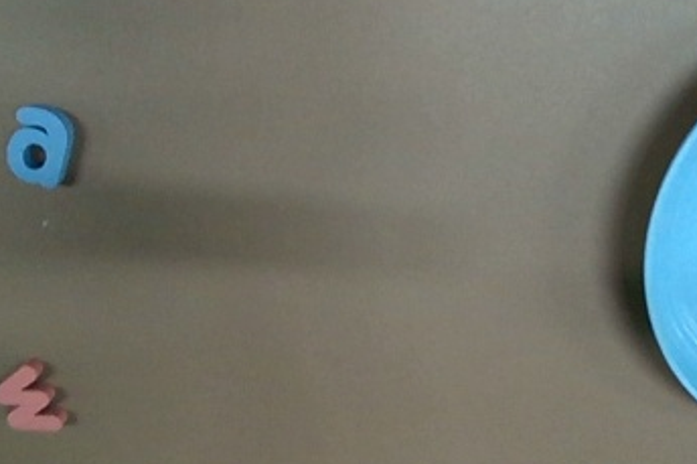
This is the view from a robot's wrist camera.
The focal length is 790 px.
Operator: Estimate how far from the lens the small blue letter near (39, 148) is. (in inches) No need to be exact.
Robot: 13
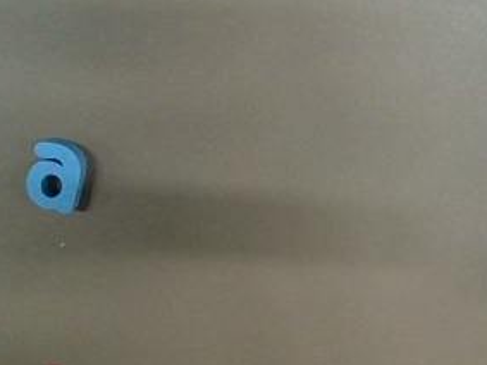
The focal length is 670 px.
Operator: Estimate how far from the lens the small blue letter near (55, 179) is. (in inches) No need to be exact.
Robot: 12
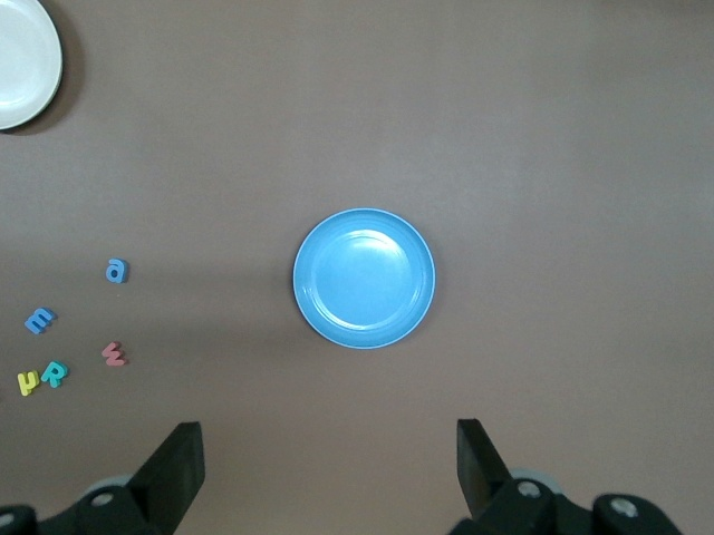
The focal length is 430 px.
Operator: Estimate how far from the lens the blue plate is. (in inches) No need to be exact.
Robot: 24
